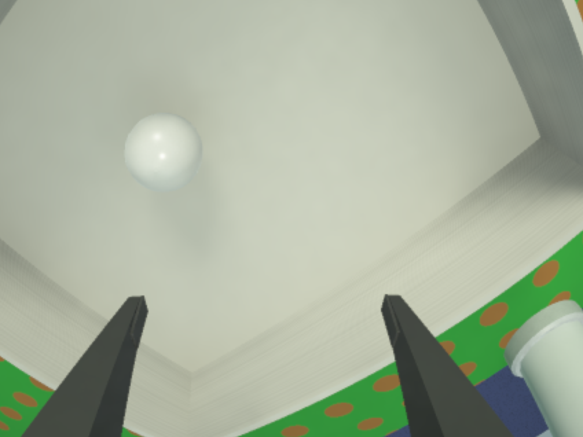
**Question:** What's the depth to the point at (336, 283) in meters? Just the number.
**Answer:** 0.25

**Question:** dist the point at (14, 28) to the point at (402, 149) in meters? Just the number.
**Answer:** 0.20

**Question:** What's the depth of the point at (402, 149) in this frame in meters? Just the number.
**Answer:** 0.20

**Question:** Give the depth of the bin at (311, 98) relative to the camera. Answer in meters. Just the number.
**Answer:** 0.18

